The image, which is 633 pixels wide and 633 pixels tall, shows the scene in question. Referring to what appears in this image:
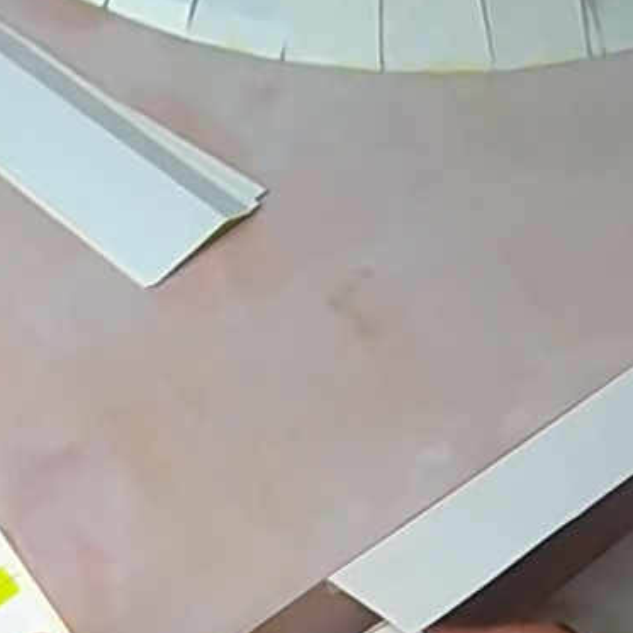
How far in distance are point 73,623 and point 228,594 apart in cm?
5.2

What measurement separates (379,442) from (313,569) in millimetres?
58

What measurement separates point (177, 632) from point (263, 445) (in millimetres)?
76

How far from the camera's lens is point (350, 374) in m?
0.38

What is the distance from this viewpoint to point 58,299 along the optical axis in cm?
39.6

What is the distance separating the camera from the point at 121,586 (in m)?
0.32

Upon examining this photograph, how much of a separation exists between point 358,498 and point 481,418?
57mm

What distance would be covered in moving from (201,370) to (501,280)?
0.430 ft

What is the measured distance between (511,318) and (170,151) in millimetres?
162

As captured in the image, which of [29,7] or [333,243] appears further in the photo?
[29,7]

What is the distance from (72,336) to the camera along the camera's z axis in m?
0.38

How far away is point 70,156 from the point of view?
0.44 metres

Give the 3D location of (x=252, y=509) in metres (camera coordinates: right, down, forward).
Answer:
(-0.022, 0.067, 0.335)

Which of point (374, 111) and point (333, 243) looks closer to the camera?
point (333, 243)

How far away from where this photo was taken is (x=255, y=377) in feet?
1.23

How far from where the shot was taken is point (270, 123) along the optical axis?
0.45 m

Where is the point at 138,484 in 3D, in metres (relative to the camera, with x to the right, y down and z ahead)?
(-0.063, 0.059, 0.337)

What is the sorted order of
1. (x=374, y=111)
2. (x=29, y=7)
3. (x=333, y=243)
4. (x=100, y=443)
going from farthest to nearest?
1. (x=29, y=7)
2. (x=374, y=111)
3. (x=333, y=243)
4. (x=100, y=443)

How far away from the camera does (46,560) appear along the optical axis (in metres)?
0.32

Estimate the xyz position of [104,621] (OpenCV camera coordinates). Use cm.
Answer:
(-7.0, 10.0, 30.9)

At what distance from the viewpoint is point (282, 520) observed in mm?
334

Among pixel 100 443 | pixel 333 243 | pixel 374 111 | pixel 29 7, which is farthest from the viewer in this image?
pixel 29 7
